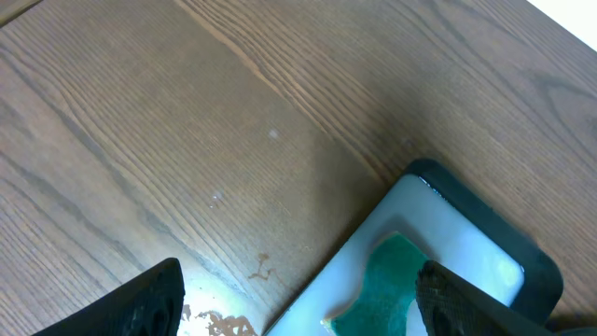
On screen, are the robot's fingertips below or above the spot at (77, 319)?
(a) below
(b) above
(b)
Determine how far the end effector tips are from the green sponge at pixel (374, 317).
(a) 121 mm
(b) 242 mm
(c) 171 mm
(b)
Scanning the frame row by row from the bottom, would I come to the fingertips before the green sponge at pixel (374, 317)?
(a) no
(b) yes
(a)
